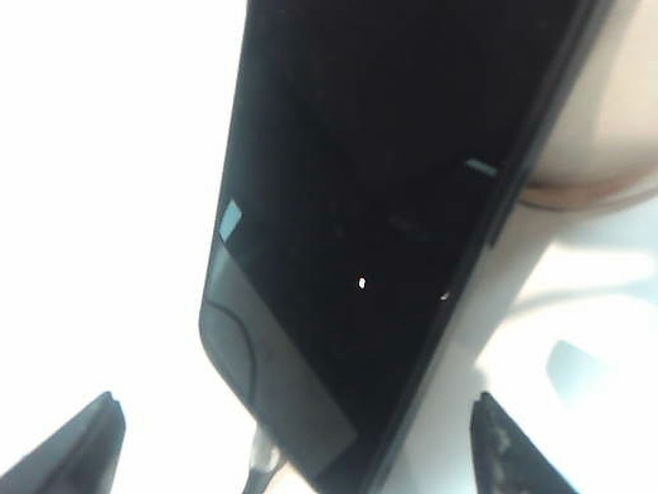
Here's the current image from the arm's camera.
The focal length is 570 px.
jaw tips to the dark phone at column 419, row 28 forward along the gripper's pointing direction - 4.7 cm
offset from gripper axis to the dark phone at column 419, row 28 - 2.1 cm to the right and 5.1 cm up
